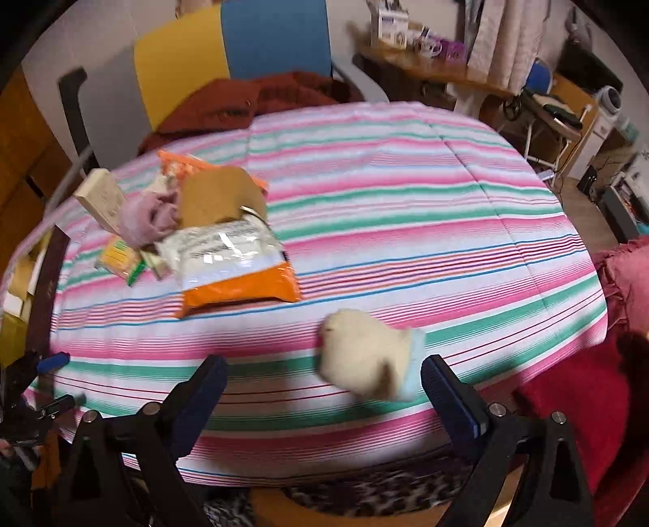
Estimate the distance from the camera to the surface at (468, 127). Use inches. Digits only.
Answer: 14.6
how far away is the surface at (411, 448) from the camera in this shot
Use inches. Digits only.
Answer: 6.2
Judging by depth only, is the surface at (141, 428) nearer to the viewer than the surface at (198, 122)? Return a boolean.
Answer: True
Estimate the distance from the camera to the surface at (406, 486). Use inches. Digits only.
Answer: 4.7
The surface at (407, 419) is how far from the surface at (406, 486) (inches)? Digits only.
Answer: 2.3
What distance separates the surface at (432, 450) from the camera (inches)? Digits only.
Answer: 6.1
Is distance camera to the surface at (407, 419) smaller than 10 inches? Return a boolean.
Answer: True
